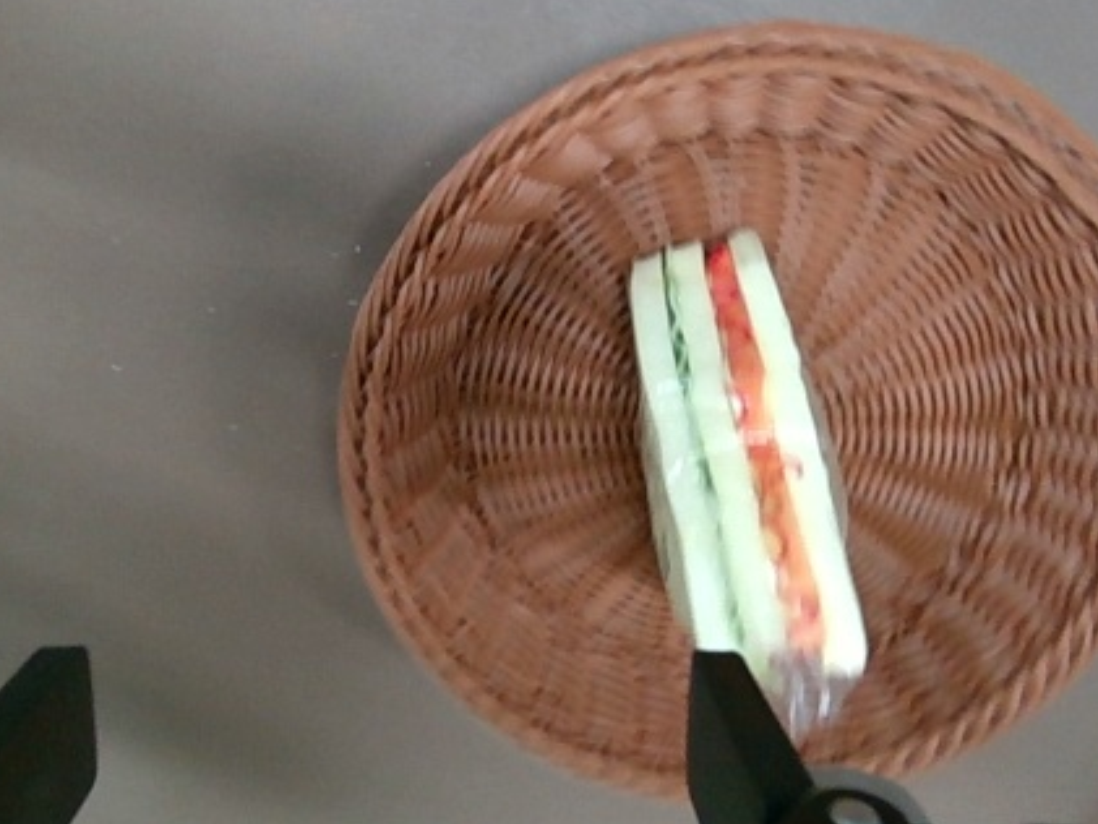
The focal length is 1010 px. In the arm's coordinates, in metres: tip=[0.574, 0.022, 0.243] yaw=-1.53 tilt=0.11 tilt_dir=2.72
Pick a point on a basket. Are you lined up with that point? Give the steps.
Basket: at (494, 298)
Going straight down, the gripper lands at: (468, 320)
Error right in the image ≈ 0.010 m
Error up in the image ≈ 0.007 m
Image right, in the arm's axes = (cos(yaw), sin(yaw)) = (cos(-1.53), sin(-1.53)) = (0.041, -0.999)
Image up, in the arm's axes = (-sin(yaw), cos(yaw)) = (0.999, 0.041)
Move = error right × image right + error up × image up = 0.010 × (0.041, -0.999) + 0.007 × (0.999, 0.041) = (0.007, -0.010) m
Goal = tip + move = (0.574, 0.022) + (0.007, -0.010) = (0.581, 0.012) m
Length of the move = √(0.007² + (-0.010)²) = 0.012 m
Lined up (within 0.02 m)? 0.012 < 0.02, so yes
